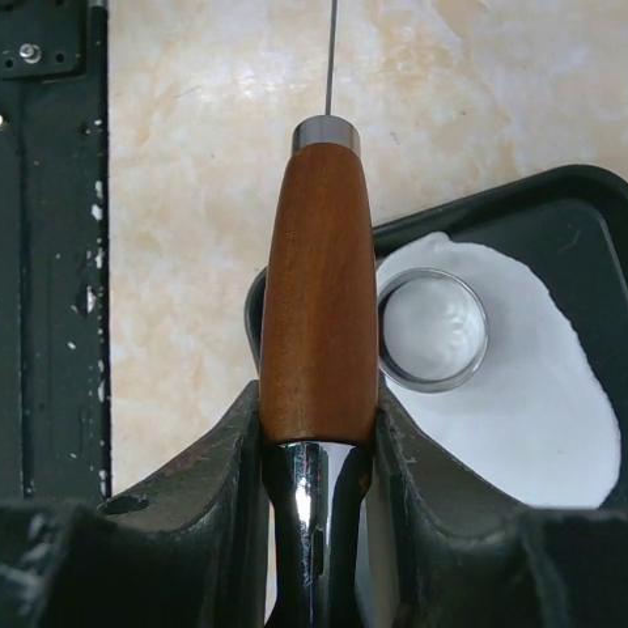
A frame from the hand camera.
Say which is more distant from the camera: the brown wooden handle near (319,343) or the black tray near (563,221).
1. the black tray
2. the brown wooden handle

1. the black tray

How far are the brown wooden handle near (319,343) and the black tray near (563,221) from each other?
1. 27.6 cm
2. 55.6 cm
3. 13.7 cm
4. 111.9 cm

1. 27.6 cm

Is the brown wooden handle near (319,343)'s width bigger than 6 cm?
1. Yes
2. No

2. No

